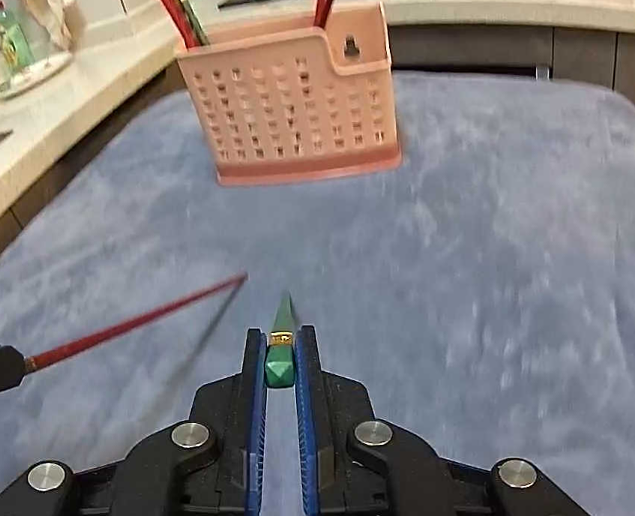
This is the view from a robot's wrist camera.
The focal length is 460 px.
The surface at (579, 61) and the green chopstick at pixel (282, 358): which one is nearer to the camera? the green chopstick at pixel (282, 358)
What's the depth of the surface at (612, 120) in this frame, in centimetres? ~43.8 cm
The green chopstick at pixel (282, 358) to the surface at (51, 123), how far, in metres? ~0.618 m
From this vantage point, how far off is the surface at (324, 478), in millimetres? ~72 mm
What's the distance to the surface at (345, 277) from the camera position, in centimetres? ~34.7 cm
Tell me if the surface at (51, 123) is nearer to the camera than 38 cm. no
